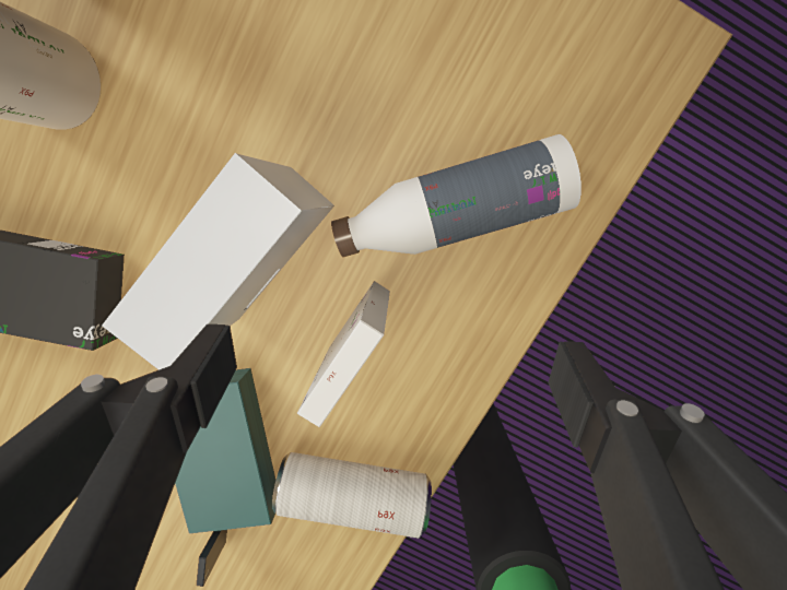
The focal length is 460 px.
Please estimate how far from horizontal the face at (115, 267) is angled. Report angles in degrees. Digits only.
90
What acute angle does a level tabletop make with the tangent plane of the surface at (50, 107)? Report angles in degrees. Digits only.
90
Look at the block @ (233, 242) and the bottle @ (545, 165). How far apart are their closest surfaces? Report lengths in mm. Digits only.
8
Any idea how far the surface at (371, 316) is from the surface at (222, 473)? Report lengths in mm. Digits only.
226
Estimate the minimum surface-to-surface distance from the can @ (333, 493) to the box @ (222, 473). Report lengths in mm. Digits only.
6
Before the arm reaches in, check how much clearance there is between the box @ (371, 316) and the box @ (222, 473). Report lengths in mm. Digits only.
75
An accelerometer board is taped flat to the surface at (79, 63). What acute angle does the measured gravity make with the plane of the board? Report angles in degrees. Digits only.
0
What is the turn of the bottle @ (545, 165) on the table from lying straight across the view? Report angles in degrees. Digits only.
16
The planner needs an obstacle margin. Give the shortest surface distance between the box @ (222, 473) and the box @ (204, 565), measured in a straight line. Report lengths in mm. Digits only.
8
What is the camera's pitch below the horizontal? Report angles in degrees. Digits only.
78
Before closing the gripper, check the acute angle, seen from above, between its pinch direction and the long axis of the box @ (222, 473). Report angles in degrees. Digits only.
79
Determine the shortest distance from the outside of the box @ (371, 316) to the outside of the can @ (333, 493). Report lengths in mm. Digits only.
91
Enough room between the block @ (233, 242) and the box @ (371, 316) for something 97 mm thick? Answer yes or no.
no
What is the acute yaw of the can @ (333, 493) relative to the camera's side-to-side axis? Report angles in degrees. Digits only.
9
